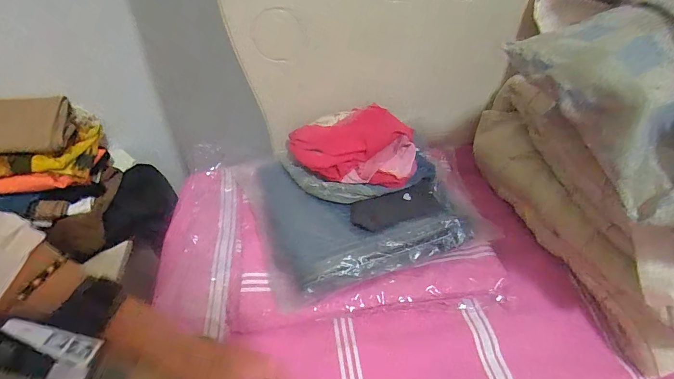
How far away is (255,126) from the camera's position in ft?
2.152

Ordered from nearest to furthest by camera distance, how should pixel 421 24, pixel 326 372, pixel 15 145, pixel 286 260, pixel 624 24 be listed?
pixel 624 24 < pixel 326 372 < pixel 286 260 < pixel 15 145 < pixel 421 24

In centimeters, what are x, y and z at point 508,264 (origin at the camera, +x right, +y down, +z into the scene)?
(25.0, 10.9, 53.9)

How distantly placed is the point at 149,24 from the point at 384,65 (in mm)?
437

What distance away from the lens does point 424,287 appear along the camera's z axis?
1.675ft

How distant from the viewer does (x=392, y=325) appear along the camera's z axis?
0.497m

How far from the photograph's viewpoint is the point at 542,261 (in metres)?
0.549

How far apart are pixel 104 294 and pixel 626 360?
1.995 ft

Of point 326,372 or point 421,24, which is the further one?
point 421,24

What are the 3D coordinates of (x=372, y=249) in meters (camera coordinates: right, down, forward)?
(0.049, 0.082, 0.506)

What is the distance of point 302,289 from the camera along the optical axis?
498 millimetres

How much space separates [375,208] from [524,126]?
11.56 inches

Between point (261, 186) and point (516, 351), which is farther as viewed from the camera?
point (261, 186)

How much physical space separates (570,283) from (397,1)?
0.500 m

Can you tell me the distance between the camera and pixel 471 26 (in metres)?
0.694

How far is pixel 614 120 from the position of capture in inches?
13.76

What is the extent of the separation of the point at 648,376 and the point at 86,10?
98.3 centimetres

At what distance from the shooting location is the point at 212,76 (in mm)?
602

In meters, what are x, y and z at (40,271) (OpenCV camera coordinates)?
(-0.232, 0.064, 0.288)

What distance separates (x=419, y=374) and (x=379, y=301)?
10.1 cm

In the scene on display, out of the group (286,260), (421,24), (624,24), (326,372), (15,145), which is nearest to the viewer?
(624,24)

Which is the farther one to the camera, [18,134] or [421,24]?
[421,24]

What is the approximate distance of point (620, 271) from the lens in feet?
1.526
